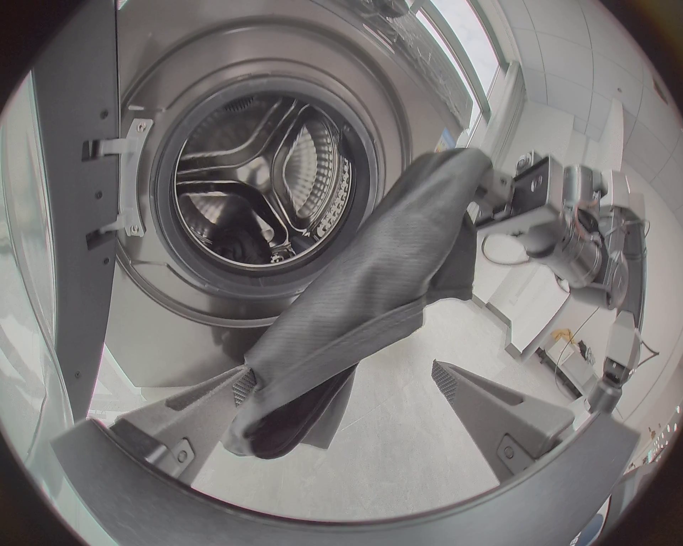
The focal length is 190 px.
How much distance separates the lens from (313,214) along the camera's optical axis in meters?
0.58

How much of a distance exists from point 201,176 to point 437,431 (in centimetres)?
103.4

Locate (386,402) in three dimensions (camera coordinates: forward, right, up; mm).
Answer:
(534, 145, -434)

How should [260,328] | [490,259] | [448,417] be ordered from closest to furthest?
[260,328]
[448,417]
[490,259]

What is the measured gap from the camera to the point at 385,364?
2.253 ft

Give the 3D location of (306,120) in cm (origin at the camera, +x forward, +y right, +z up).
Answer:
(40.1, -9.6, 40.5)

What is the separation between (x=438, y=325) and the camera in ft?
3.84

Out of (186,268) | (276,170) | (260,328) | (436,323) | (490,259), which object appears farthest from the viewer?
(490,259)

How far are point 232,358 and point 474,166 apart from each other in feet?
1.56

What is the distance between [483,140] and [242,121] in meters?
1.92

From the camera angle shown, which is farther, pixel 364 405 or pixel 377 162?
pixel 364 405

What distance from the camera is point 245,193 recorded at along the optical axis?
0.42 m

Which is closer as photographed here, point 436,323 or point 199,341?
point 199,341

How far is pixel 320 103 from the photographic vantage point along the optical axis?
17.6cm

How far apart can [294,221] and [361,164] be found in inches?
13.68

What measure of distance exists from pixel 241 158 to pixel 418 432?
93.6 cm

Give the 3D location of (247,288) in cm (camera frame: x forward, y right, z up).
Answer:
(27.8, -15.3, -2.5)

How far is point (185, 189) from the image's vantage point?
0.34 metres

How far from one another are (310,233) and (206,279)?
40.6cm

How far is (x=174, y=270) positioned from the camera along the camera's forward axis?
0.634 ft

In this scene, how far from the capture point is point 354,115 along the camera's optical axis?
7.74 inches

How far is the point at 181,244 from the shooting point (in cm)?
19.2

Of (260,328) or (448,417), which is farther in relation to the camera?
(448,417)
